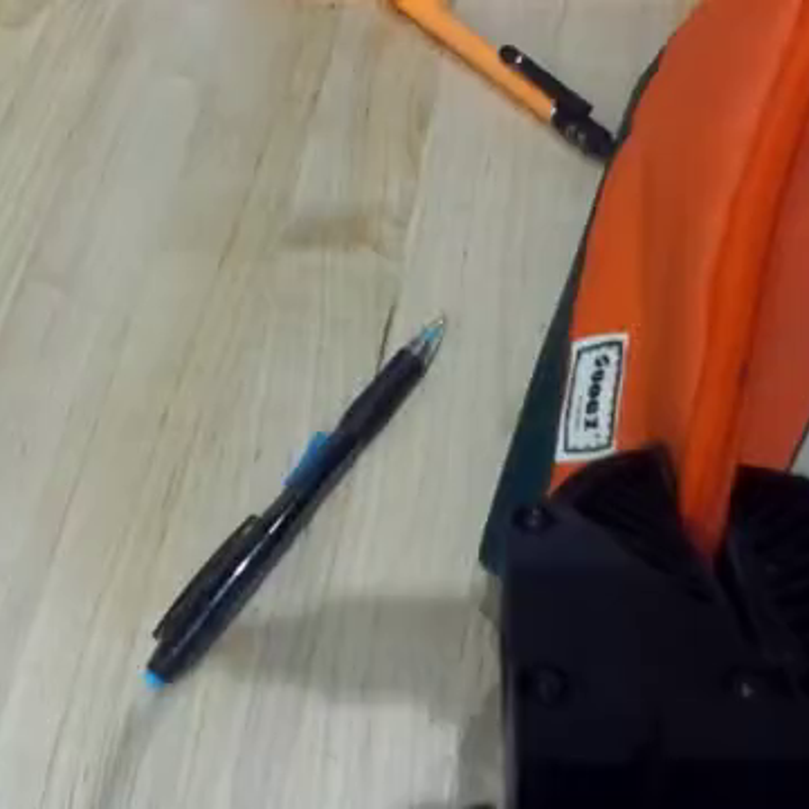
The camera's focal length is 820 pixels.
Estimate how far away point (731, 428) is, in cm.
18.2
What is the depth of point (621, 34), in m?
0.332
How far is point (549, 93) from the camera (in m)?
0.309
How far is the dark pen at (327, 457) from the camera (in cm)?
25.8
